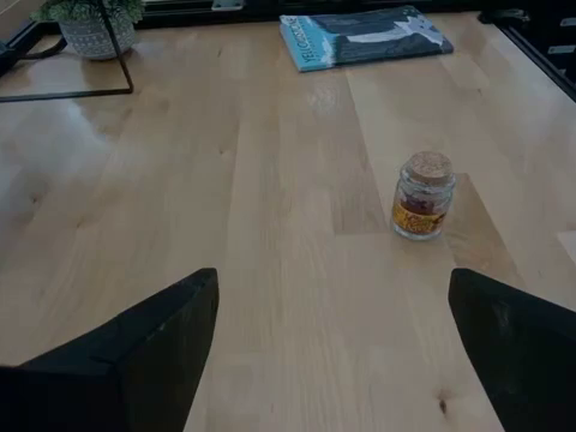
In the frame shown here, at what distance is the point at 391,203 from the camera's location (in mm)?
323

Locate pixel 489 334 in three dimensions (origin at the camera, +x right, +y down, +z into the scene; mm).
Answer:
(46, 27, 86)

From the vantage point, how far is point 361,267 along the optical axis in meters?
0.278

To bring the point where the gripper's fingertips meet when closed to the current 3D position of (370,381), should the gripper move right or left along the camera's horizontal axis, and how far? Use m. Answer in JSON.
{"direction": "right", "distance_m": 0.034}

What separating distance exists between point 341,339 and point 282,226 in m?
0.105

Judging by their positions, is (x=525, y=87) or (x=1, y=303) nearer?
(x=1, y=303)

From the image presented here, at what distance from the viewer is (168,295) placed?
0.088 m

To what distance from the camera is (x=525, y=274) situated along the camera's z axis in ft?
0.871

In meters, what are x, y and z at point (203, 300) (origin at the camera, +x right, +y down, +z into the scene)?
(-0.021, 0.021, 0.095)

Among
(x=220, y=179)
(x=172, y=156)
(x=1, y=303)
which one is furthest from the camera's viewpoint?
(x=172, y=156)

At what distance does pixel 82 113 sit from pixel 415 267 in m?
0.407

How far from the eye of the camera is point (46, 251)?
30.7 centimetres

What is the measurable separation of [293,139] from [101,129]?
0.701 feet

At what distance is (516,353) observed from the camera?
77 mm

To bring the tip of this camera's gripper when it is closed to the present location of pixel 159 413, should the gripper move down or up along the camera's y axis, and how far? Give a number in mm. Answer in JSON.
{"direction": "down", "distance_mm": 17}

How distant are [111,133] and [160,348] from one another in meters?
0.401

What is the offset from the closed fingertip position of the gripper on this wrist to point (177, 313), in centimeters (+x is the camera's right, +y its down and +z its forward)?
(-3.7, 0.0, -2.8)

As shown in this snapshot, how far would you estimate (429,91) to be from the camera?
448 mm

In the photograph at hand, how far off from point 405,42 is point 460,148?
0.233 meters

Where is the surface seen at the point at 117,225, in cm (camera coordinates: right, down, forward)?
(-14.0, 0.8, 32.3)

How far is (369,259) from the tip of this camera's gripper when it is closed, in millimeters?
179

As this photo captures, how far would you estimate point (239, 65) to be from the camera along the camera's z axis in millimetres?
521

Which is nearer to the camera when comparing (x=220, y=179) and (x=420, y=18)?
(x=220, y=179)

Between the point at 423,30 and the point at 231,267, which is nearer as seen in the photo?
the point at 231,267

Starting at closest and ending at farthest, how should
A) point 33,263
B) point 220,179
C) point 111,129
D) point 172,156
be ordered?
point 33,263
point 220,179
point 172,156
point 111,129

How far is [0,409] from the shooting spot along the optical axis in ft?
0.133

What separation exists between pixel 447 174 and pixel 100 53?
504 millimetres
